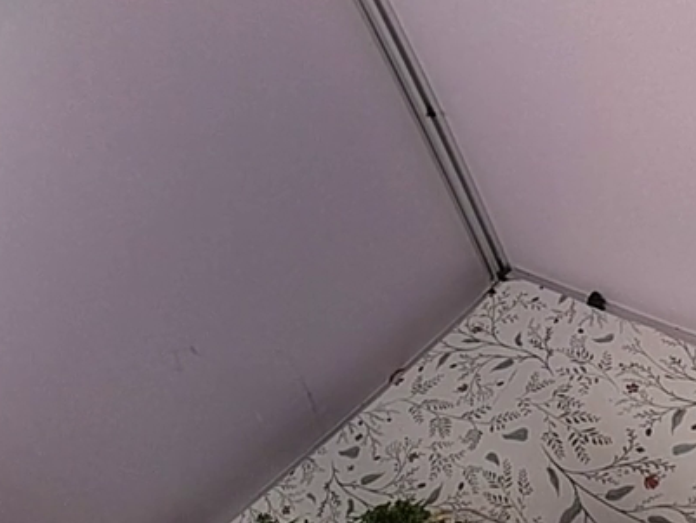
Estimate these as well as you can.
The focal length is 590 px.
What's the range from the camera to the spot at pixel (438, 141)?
Somewhere near 32 in.
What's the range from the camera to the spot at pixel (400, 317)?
Somewhere near 34 in.
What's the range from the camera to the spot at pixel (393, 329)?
Somewhere near 35 in.
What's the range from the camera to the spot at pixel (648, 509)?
Somewhere near 19 in.
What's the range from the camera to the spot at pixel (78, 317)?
Somewhere near 26 in.
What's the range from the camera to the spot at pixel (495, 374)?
Somewhere near 29 in.
